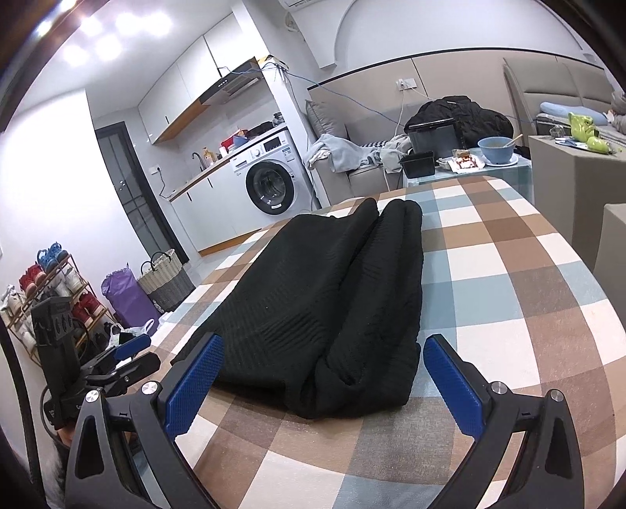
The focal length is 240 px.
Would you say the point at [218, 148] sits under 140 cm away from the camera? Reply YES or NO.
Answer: NO
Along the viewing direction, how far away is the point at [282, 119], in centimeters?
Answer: 175.6 cm.
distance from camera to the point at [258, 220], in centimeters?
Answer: I'd estimate 228.5 cm.
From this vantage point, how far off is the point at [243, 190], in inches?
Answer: Roughly 84.2 in from the viewpoint.
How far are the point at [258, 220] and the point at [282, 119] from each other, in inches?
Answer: That's roughly 39.8 in.
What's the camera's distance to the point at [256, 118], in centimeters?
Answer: About 213.0 cm from the camera.
